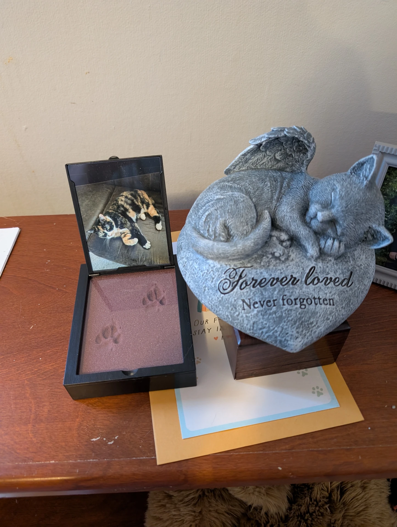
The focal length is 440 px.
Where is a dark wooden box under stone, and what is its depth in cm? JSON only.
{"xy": [275, 356], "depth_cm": 40.6}
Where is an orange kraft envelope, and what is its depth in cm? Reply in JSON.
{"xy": [244, 434], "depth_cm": 39.2}
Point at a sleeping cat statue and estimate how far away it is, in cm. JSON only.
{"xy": [283, 242], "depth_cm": 36.4}
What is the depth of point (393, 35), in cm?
45.9
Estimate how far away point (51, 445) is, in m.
0.387
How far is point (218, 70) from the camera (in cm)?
48.9
